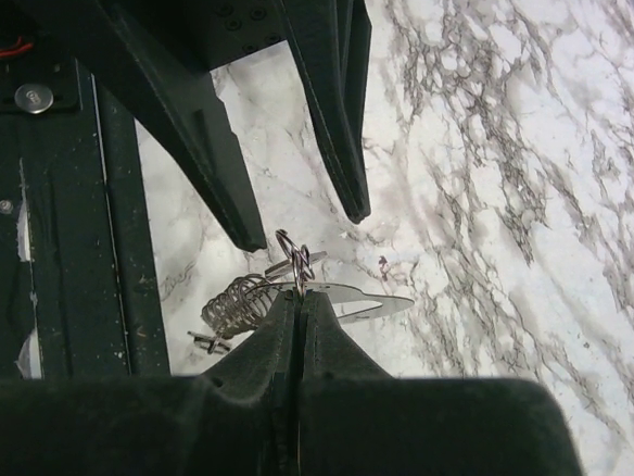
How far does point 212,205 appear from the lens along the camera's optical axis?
0.140 metres

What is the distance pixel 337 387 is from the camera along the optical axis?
3.2cm

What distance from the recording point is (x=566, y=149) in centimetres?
51.6

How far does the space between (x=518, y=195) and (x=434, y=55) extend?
192 mm

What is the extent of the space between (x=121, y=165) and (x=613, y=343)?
54.1 cm

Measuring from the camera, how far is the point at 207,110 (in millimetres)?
152

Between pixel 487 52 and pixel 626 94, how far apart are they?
21.5cm

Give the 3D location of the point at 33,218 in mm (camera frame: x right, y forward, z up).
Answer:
(-238, 357, 16)

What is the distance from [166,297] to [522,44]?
0.531m

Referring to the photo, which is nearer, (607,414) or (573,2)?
(607,414)

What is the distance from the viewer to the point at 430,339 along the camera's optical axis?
16.07 inches

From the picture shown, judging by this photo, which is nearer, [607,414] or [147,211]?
[147,211]

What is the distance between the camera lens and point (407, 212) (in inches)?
17.35

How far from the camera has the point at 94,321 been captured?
349 millimetres

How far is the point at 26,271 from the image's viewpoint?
34.5 centimetres

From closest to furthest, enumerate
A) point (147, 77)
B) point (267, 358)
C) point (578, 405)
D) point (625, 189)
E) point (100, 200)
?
point (267, 358) < point (147, 77) < point (100, 200) < point (578, 405) < point (625, 189)

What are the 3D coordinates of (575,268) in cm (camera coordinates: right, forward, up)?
(29.2, 47.0, -3.5)

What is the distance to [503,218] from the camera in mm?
466

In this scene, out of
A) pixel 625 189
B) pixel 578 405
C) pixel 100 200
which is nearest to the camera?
pixel 100 200

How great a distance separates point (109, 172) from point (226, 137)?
275 mm

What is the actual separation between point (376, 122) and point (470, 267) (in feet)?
0.606

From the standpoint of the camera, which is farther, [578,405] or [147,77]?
[578,405]

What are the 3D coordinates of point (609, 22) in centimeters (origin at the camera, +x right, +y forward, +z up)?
(41.9, 60.0, 30.9)
